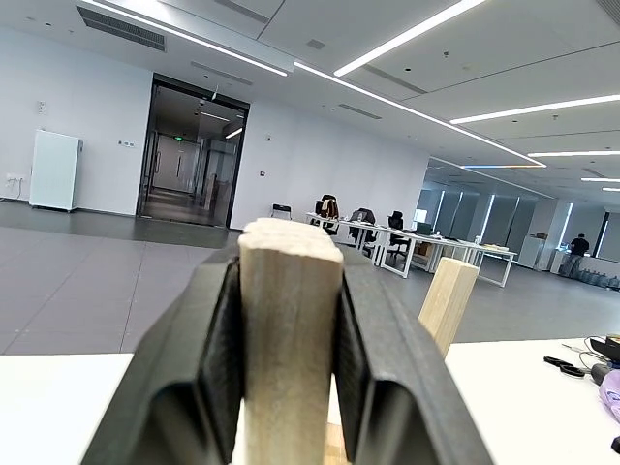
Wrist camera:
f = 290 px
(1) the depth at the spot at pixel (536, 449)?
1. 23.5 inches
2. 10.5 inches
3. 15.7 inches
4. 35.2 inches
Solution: 3
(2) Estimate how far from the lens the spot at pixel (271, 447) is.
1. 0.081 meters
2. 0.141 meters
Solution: 1
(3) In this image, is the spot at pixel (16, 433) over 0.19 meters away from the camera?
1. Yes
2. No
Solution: 1
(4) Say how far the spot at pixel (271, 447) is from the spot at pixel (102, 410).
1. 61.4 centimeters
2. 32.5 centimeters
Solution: 2
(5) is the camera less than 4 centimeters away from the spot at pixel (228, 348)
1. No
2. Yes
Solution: 1
